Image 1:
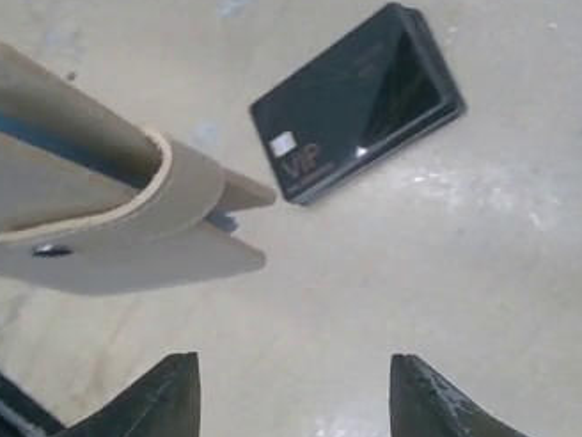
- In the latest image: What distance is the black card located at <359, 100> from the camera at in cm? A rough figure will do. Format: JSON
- {"estimate_cm": 34}
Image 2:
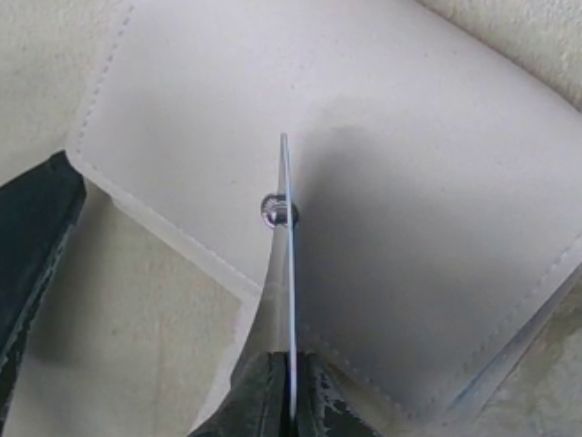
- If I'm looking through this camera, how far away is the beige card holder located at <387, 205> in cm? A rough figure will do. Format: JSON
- {"estimate_cm": 15}
